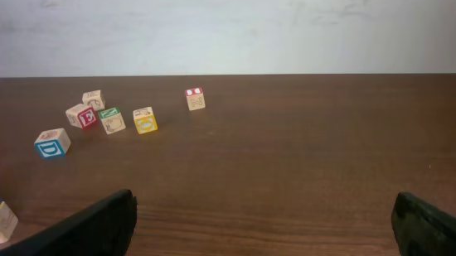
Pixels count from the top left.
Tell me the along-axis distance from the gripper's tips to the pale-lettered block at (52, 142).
255 millimetres

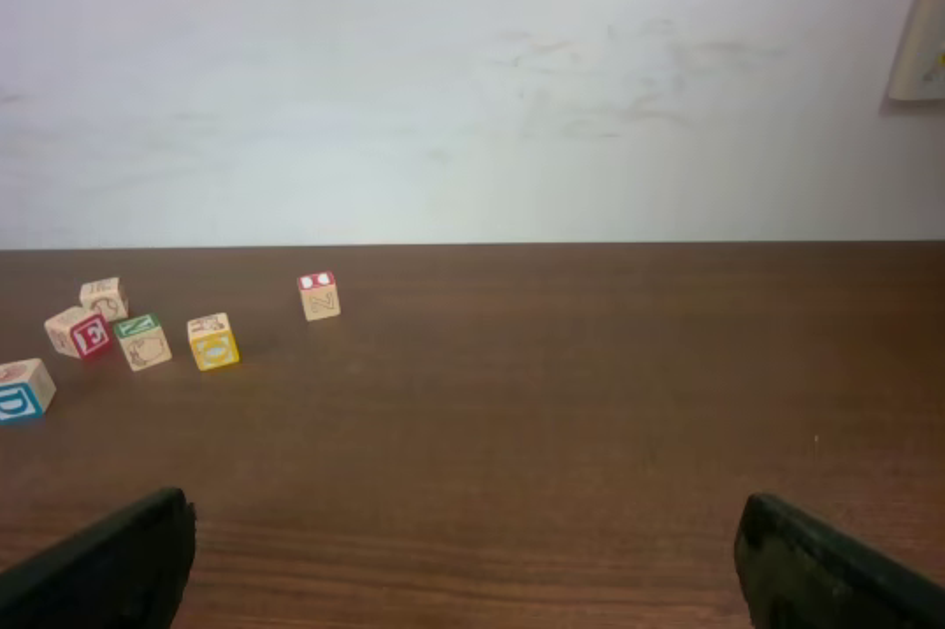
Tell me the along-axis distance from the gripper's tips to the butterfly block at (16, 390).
255 millimetres

